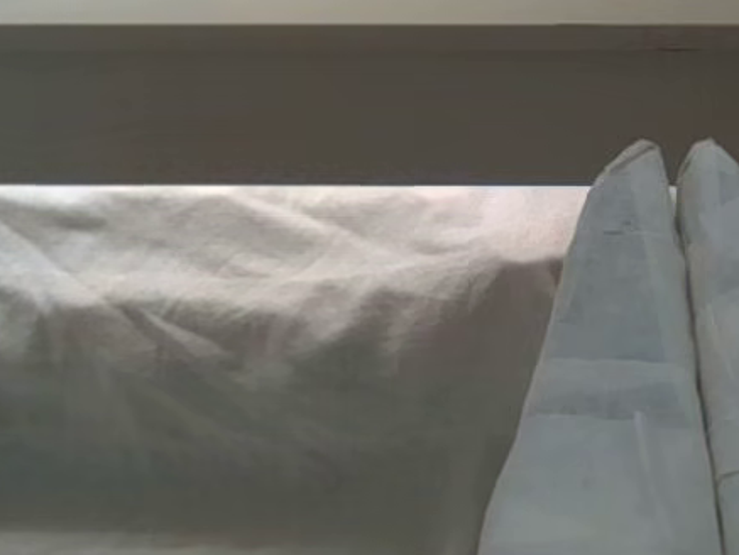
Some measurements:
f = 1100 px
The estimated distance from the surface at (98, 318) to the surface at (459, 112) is 17 inches.
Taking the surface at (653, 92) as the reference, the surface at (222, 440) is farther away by 14 inches.
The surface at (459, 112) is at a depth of 22 inches.
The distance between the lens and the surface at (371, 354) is 33 inches.
